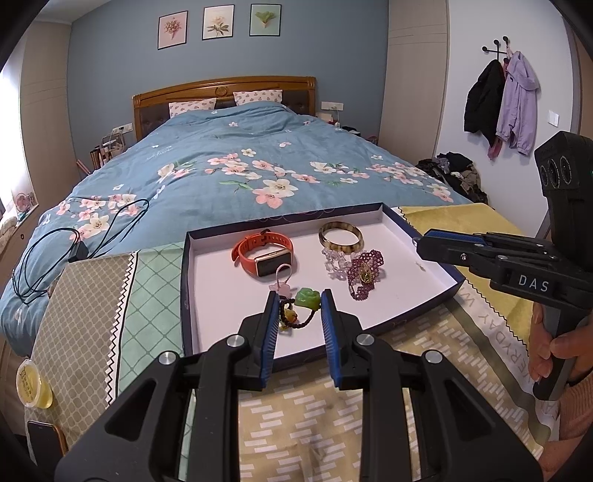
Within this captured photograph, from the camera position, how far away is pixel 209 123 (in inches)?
56.17

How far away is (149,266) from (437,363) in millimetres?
309

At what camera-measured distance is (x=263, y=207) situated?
49.6 cm

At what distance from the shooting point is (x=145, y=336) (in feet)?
0.57

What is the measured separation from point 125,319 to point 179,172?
57.1 centimetres

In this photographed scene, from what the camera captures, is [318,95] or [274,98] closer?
[274,98]

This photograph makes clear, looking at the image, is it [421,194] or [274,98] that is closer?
[421,194]

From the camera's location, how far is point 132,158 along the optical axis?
36.06 inches

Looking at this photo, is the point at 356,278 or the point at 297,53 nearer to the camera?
the point at 356,278

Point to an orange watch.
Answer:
[261, 252]

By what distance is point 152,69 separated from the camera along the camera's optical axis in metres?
1.36

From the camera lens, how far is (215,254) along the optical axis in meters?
0.28

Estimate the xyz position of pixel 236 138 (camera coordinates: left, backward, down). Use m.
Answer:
(0.334, -1.108, -0.539)

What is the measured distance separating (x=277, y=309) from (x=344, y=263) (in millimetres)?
167

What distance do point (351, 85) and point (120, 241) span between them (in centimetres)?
251.3

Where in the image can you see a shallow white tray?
(193,293)

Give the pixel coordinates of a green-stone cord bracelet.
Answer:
[307, 299]

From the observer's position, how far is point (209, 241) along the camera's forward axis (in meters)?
0.28

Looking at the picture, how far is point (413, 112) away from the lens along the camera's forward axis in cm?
180.6

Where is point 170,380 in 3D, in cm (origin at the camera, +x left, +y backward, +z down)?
(4.1, -5.4, 4.6)
